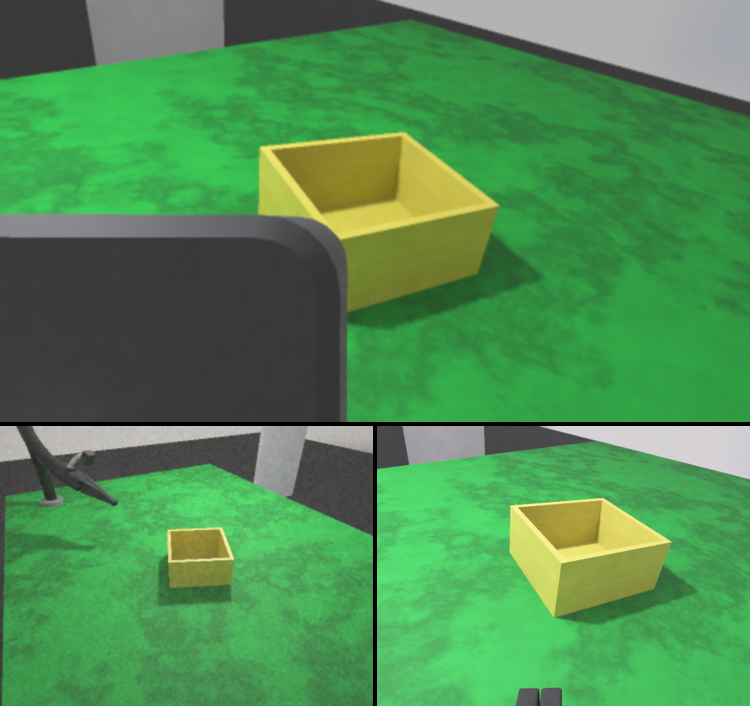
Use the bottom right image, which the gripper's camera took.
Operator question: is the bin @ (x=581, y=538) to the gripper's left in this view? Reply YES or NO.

NO.

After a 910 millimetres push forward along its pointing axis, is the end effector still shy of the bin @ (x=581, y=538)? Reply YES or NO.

NO.

